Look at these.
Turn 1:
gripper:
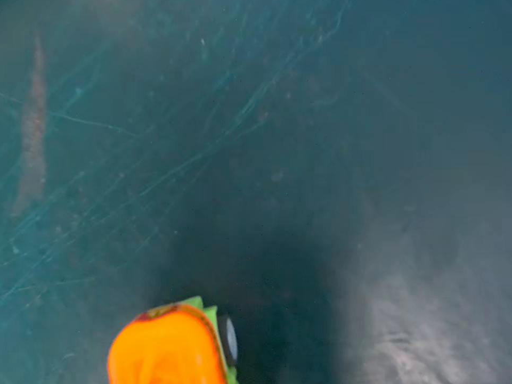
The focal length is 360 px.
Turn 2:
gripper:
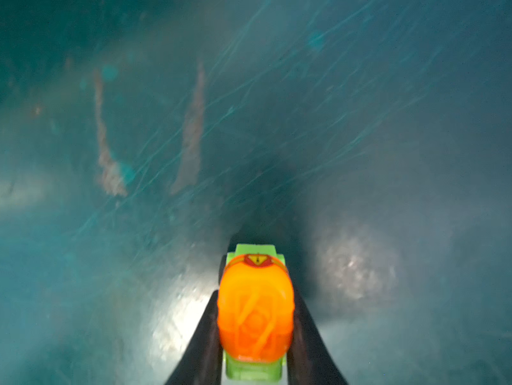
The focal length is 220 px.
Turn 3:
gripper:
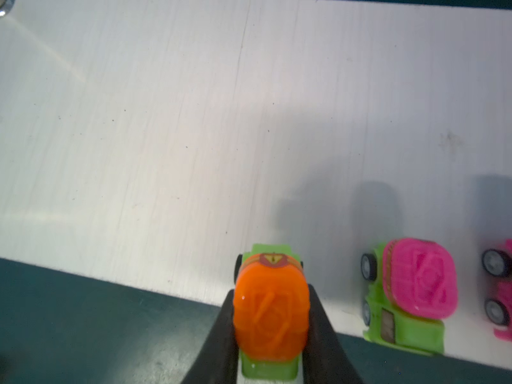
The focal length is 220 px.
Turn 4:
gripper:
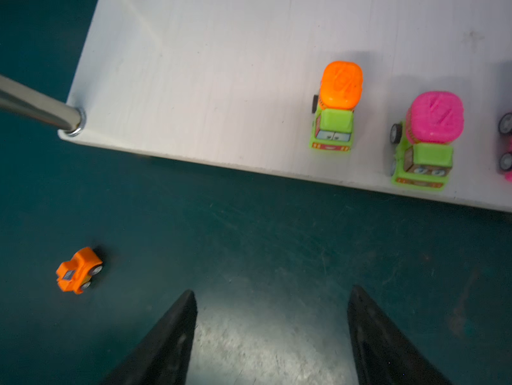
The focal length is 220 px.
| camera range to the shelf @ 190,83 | 20 centimeters |
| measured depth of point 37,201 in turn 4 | 33 centimeters |
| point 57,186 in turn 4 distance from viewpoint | 33 centimeters |
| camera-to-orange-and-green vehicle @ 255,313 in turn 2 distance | 7 centimeters |
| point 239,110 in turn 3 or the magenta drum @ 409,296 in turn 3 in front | the magenta drum @ 409,296 in turn 3 |
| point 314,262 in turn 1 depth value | 11 centimeters |
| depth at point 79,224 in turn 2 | 11 centimeters |
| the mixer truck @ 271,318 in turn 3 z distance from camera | 7 centimeters |
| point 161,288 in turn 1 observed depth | 11 centimeters |
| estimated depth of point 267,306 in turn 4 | 23 centimeters |
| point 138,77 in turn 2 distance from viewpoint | 10 centimeters |
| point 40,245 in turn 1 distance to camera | 11 centimeters |
